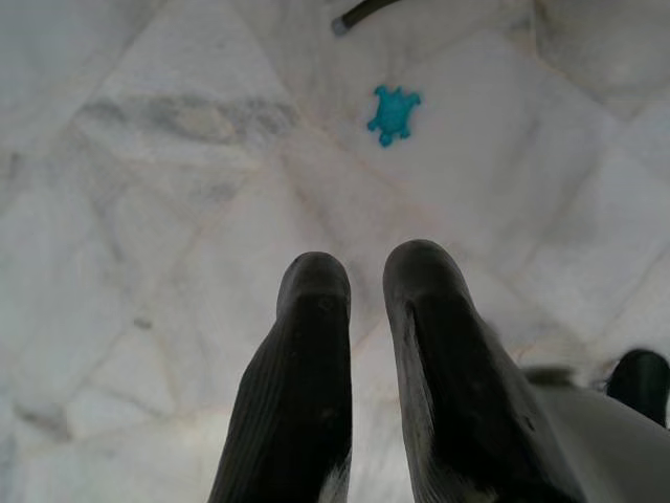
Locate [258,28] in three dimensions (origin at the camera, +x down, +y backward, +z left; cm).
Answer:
(-37.0, -69.2, 13.6)

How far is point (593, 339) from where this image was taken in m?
0.615

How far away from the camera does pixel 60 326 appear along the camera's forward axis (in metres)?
0.722

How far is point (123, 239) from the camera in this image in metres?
0.710

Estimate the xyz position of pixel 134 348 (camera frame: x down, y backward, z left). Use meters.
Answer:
(0.156, -0.700, 0.341)

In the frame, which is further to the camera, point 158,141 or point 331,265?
point 158,141

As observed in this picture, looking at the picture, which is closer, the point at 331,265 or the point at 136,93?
the point at 331,265

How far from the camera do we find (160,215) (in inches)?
27.63

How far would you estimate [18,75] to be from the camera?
31.41 inches

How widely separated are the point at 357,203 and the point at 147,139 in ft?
1.231

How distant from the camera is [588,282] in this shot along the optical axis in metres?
0.619

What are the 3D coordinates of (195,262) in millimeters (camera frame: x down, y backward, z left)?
(14, -691, 236)

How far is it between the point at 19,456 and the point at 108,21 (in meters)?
0.781

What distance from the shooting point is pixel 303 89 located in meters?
0.678

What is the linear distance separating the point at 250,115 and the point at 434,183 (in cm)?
31.5

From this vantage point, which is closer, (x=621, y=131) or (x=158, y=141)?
(x=621, y=131)

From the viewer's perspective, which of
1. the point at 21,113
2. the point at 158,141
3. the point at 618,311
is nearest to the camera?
the point at 618,311

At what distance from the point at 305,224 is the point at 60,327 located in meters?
0.461

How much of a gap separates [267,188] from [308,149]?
90 mm

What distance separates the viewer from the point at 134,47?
74.0cm

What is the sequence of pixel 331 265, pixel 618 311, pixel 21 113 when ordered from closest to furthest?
pixel 331 265, pixel 618 311, pixel 21 113

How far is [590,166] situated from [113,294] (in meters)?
0.781

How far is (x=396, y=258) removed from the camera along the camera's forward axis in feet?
0.324
